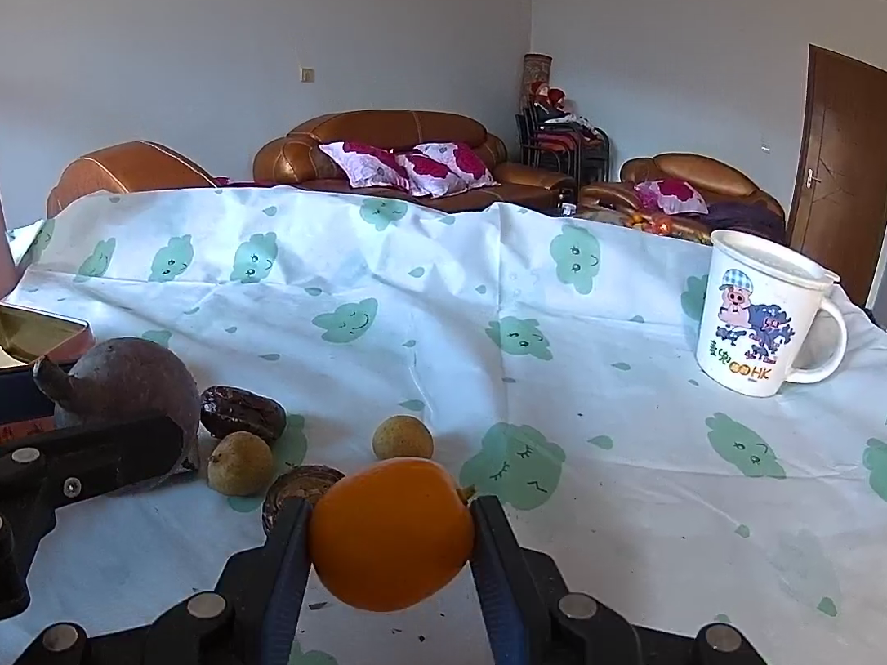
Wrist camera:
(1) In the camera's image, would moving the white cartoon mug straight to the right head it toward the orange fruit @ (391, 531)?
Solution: no
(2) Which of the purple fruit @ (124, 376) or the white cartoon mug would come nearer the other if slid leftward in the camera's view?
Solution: the white cartoon mug
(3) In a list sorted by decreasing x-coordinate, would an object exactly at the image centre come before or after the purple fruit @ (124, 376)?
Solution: before
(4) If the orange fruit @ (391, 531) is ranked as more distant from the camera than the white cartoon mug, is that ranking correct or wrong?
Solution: wrong
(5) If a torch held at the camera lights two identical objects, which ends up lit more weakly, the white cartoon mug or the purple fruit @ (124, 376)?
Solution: the white cartoon mug
